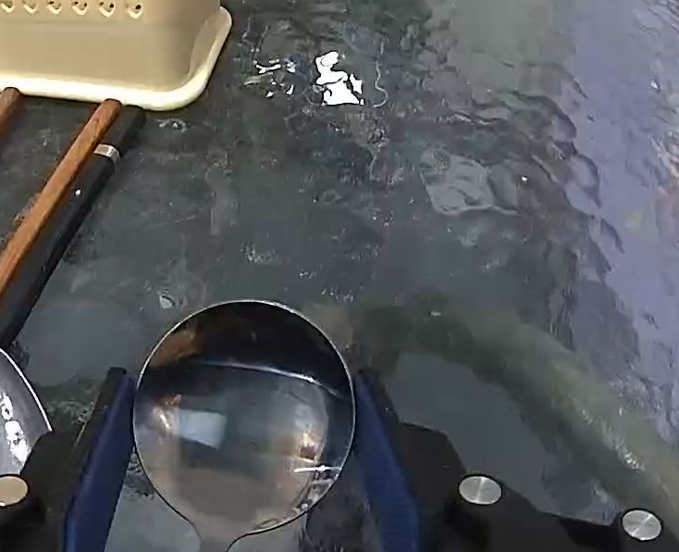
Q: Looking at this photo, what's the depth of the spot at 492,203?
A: 175 mm.
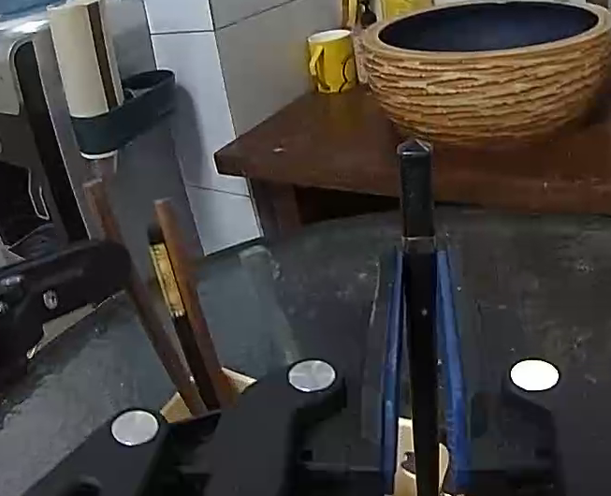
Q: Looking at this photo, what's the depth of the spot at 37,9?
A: 829 mm.
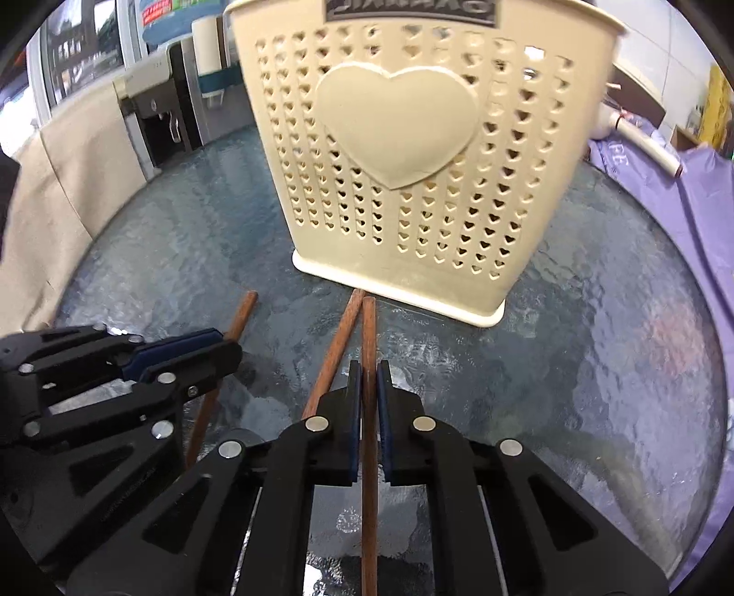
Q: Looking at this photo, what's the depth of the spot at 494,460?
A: 63 mm.
